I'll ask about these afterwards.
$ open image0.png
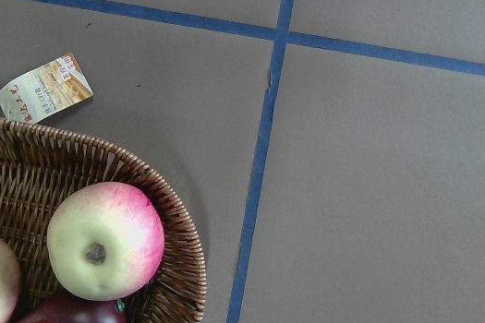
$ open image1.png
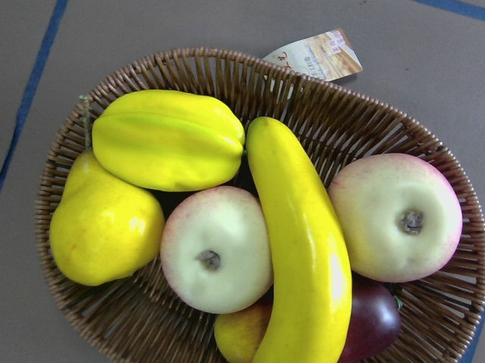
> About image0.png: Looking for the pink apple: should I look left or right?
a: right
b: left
b: left
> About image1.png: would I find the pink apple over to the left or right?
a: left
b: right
b: right
